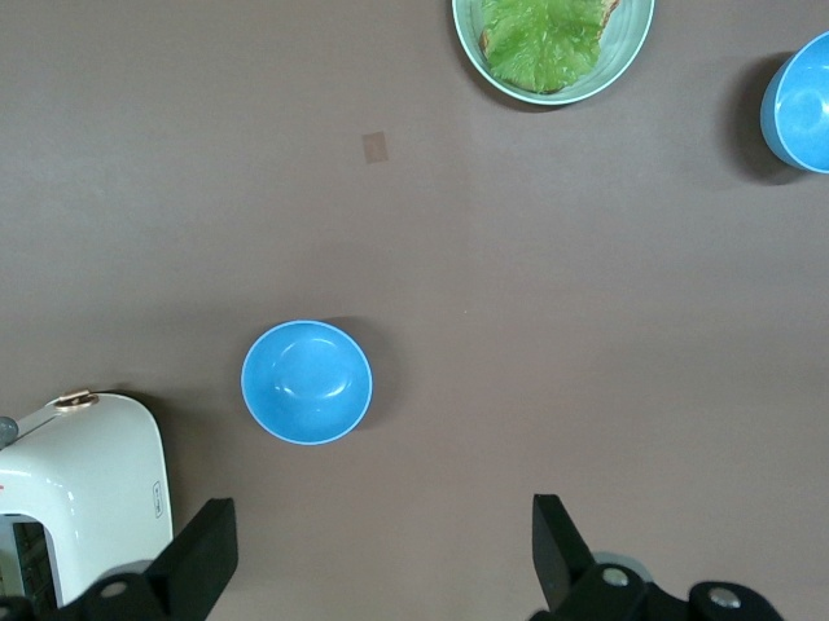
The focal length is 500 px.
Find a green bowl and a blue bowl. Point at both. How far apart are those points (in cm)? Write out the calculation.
Green bowl: at (623, 38), depth ≈ 49.9 cm
Blue bowl: at (306, 374), depth ≈ 56.2 cm
Offset across the image ≈ 47.8 cm
Depth offset = 56.2 - 49.9 = 6.3 cm
Straight-line distance = √(offset across the image² + depth offset²) = √(47.8² + 6.3²) = 48.2 cm
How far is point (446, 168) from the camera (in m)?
0.532
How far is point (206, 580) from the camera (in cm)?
12.8
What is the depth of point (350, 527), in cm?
61.2
